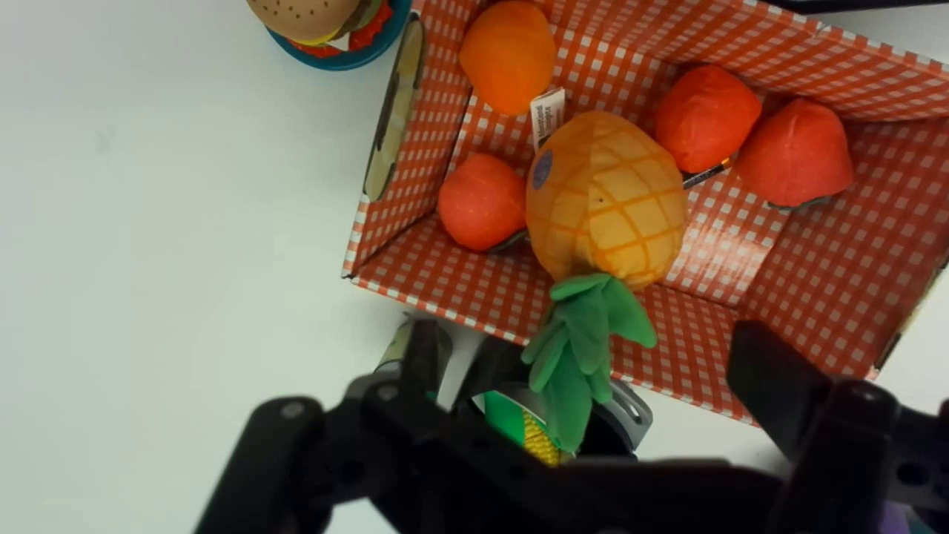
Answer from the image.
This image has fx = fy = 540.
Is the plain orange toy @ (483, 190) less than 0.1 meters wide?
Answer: yep
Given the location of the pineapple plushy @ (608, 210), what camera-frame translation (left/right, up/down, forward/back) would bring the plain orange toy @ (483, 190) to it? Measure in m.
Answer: right by 0.057 meters / down by 0.017 meters / back by 0.053 meters
